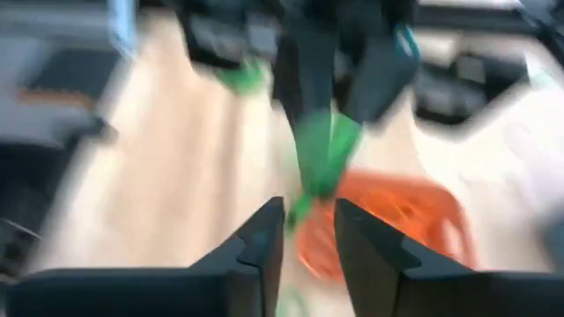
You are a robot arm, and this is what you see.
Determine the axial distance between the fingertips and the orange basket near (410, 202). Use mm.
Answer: I'd say 169mm.
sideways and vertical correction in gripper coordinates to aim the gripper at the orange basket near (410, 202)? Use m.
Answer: It's 0.121m to the right and 0.091m down in the gripper's frame.
